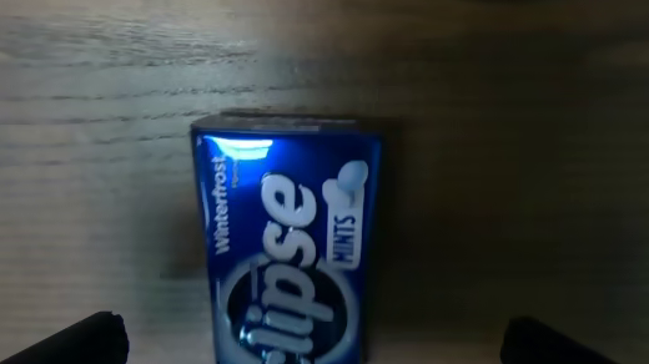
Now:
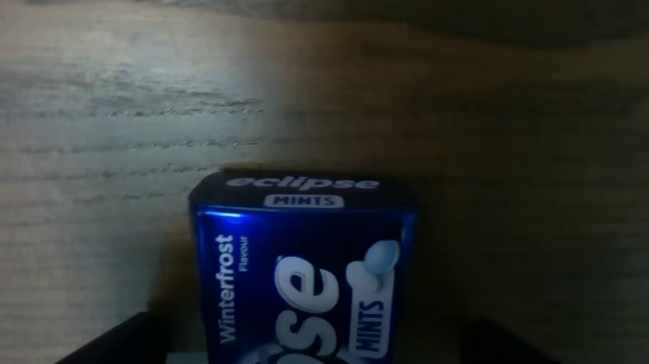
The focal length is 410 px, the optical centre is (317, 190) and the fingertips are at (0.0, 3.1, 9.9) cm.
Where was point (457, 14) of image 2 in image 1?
out of view
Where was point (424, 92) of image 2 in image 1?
[396, 43]
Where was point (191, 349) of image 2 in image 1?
[196, 278]
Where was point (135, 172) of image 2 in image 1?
[148, 116]
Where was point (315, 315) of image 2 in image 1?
[296, 228]
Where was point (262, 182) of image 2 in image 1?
[254, 119]
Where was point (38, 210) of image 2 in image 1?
[65, 150]
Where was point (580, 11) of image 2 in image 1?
out of view
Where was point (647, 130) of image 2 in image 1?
[597, 76]
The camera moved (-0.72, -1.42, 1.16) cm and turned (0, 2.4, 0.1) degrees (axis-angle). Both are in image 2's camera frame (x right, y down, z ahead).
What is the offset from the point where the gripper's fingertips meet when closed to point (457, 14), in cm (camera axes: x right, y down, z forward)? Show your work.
Match in image 1: out of view, so can't triangulate
Depth by eye ≈ 8.0 cm
Right of the camera = (x − centre x) × depth / focal length = (457 − 317) × 8.0 / 410 = 2.7 cm
Down from the camera = (y − centre y) × depth / focal length = (14 − 190) × 8.0 / 410 = -3.4 cm
From the fingertips = (right, down, depth) − fingertips = (2.7, -3.4, 8.0) − (0.0, 3.1, 9.9) = (2.7, -6.5, -1.9) cm
Would the fingertips close on that exact spot? no
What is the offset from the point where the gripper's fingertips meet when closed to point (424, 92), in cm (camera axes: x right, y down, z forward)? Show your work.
Match in image 1: (396, 43)
Lens distortion: small
With the camera's turn undone = (396, 43) rotated by (0, -2.4, -0.1) degrees = (378, 44)
Parallax in y = 44 − 92 = -48 px
Pixels from centre = 44 − 190 = -146 px
Depth = (focal length × move down − pixels from centre × move ahead) / parallax = (410 × (-1.42) − (-146) × 1.16) / (-48) = (-582.2 − (-169.36)) / (-48) = -412.84 / (-48) = 8.6 cm
Right of the camera = (x − centre x) × depth / focal length = (424 − 317) × 8.6 / 410 = 2.2 cm
Down from the camera = (y − centre y) × depth / focal length = (92 − 190) × 8.6 / 410 = -2.1 cm
From the fingertips = (right, down, depth) − fingertips = (2.2, -2.1, 8.6) − (0.0, 3.1, 9.9) = (2.2, -5.2, -1.3) cm
Would the fingertips close on that exact spot? no
